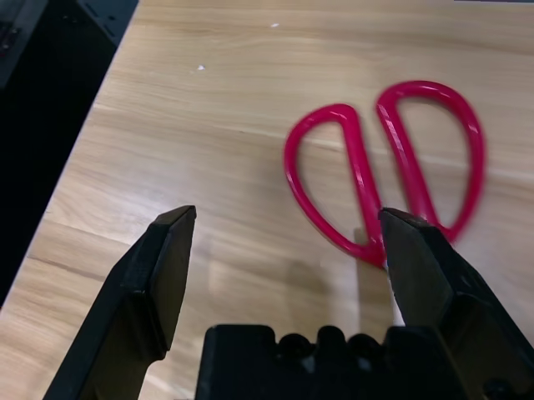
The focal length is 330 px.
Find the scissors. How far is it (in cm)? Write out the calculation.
Pixel: (342, 114)
Opposite edges: (416, 81), (465, 227)
Span in the image = √((465 - 416)² + (227 - 81)²) = 154 px
Actual span ≈ 7.4 cm
Depth = focal length · actual span / span in the image = 330 · 7.4 / 154 = 15.9 cm
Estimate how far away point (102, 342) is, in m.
0.067
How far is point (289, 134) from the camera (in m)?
0.172
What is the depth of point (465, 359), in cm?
7.8
